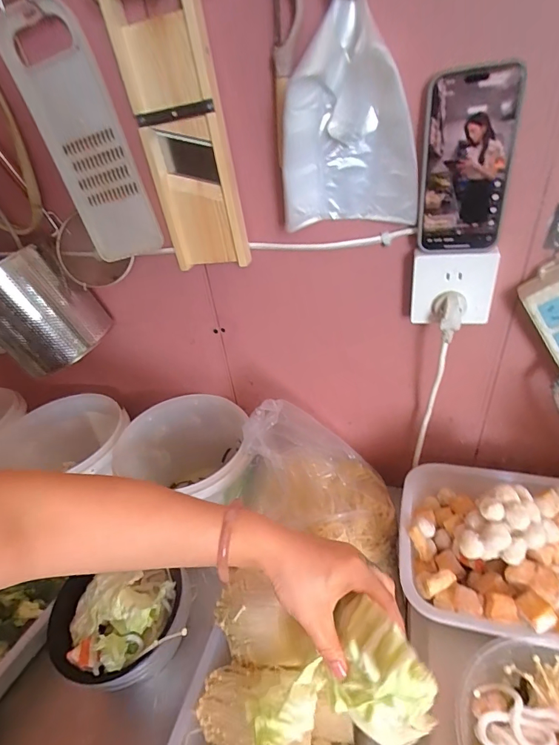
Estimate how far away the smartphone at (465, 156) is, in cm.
39.0
